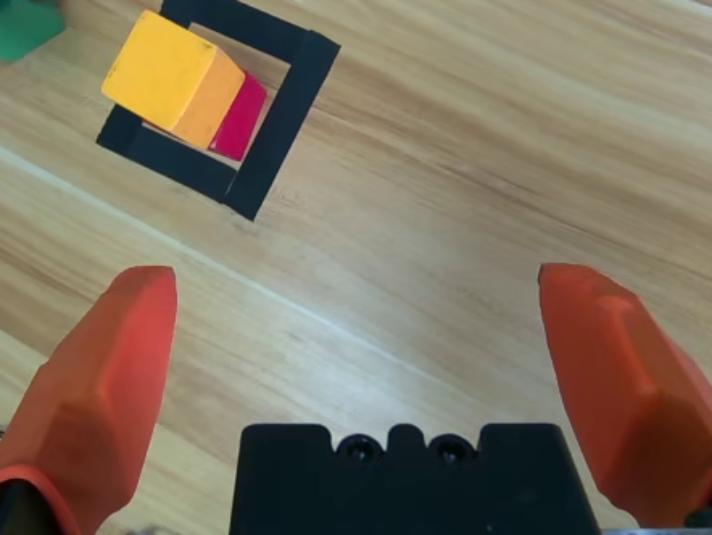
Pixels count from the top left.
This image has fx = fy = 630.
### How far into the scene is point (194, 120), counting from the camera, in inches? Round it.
10 inches

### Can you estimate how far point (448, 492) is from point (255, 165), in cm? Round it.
27 centimeters

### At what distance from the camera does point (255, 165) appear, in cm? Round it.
33 centimeters

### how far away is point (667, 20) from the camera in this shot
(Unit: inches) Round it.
12 inches

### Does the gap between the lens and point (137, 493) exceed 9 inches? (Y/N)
Y

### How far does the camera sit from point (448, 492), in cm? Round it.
8 centimeters

